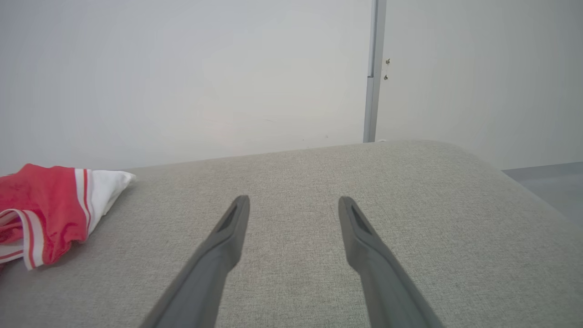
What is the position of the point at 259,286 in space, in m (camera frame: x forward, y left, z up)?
(0.195, 0.027, -0.108)

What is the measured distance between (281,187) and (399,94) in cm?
47.5

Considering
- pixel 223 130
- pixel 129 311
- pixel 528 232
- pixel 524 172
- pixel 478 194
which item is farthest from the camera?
pixel 524 172

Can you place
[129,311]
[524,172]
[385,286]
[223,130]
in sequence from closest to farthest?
1. [385,286]
2. [129,311]
3. [223,130]
4. [524,172]

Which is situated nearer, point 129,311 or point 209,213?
point 129,311

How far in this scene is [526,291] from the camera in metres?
0.172

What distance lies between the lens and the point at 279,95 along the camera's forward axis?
542mm

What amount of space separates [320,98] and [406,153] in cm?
25.1

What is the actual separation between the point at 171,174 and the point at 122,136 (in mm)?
293

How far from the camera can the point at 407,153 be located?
0.385 meters

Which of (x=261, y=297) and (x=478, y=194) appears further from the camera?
(x=478, y=194)

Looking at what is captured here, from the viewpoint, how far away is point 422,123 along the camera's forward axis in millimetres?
651

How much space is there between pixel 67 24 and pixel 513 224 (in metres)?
0.803

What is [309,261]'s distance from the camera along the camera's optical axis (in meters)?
0.212

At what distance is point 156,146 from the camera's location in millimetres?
576

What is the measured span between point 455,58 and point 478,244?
0.550m

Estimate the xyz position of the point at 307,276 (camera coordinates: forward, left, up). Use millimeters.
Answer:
(200, -14, -101)

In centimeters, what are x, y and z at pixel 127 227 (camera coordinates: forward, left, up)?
(27.1, 19.9, -7.9)

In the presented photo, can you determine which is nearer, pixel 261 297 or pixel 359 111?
pixel 261 297

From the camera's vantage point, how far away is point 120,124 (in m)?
0.540

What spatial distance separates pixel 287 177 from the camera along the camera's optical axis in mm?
336

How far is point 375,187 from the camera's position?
0.299m

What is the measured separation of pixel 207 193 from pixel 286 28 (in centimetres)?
37.7
